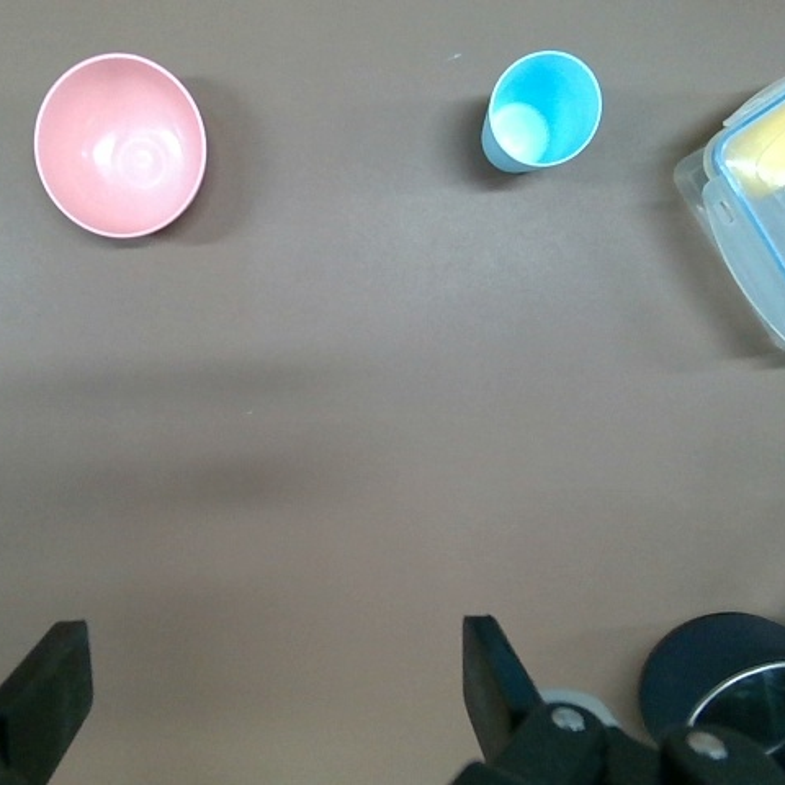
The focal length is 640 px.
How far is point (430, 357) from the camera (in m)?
0.545
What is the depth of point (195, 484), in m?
0.575
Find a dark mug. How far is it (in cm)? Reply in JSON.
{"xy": [736, 671], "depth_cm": 49.5}
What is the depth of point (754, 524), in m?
0.553
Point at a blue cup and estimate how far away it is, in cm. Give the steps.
Location: (543, 107)
Endpoints: (541, 53), (541, 167)
Apparent size = 167 - 53 = 114 px
True size: about 8.6 cm
Distance from the camera = focal length * true size / apparent size = 640 * 8.6 / 114 = 48.3 cm
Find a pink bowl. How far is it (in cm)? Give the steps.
Location: (118, 131)
Endpoints: (120, 54), (120, 236)
Apparent size = 236 - 54 = 182 px
True size: about 13.5 cm
Distance from the camera = focal length * true size / apparent size = 640 * 13.5 / 182 = 47.5 cm
